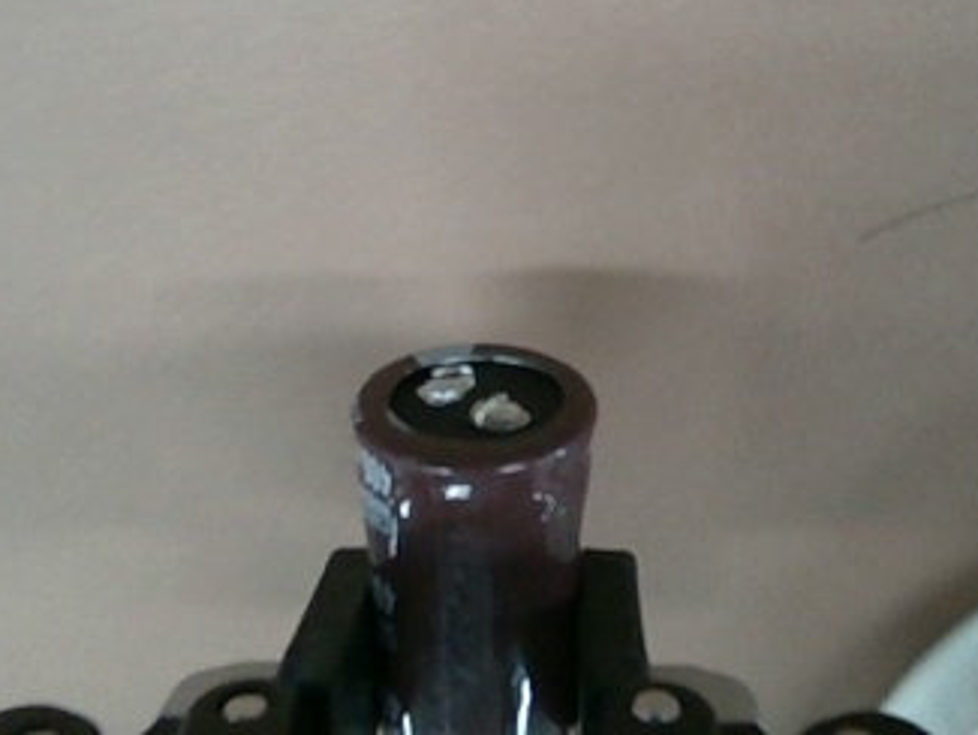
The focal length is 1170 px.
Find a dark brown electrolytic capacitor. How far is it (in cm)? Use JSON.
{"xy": [479, 492], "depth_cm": 13.1}
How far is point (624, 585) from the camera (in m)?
0.150
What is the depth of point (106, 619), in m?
0.212
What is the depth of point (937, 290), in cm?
18.1
